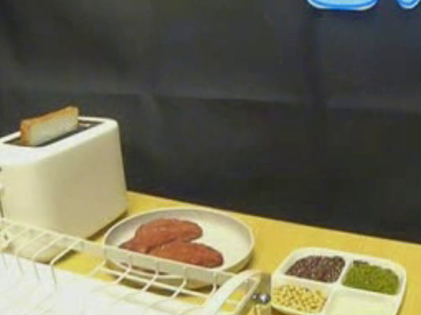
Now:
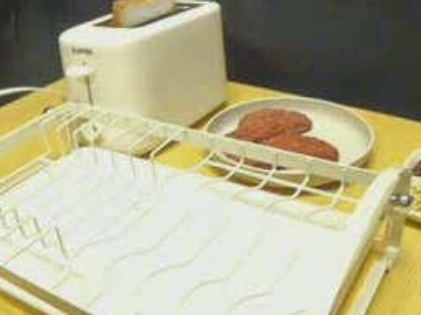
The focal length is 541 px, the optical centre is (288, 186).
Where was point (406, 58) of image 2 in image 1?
[289, 162]
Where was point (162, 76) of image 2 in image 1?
[65, 191]
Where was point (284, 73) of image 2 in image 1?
[181, 181]
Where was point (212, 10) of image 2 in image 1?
[111, 128]
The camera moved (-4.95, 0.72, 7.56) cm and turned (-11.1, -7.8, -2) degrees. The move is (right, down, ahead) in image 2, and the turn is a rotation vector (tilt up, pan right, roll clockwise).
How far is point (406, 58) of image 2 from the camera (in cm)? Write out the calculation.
In image 1: (289, 162)
Lens distortion: too large to triangulate
Estimated depth ≈ 74.3 cm
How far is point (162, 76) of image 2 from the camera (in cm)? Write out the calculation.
In image 1: (65, 191)
Lens distortion: too large to triangulate
Estimated depth ≈ 57.6 cm
